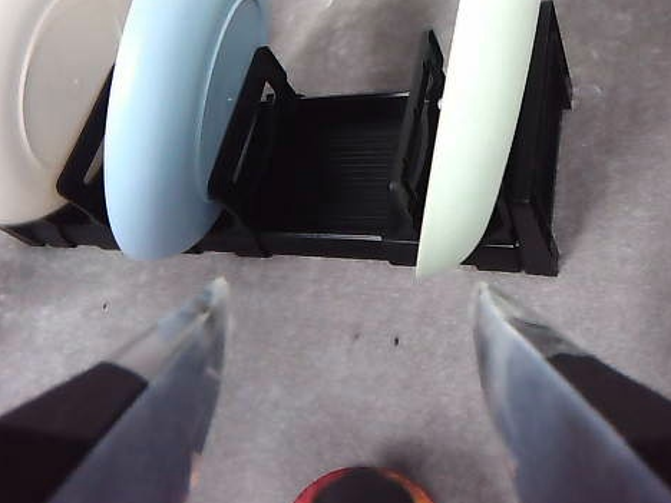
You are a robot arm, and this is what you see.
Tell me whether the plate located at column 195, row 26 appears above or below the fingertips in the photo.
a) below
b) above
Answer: b
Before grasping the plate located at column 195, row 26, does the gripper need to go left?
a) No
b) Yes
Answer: b
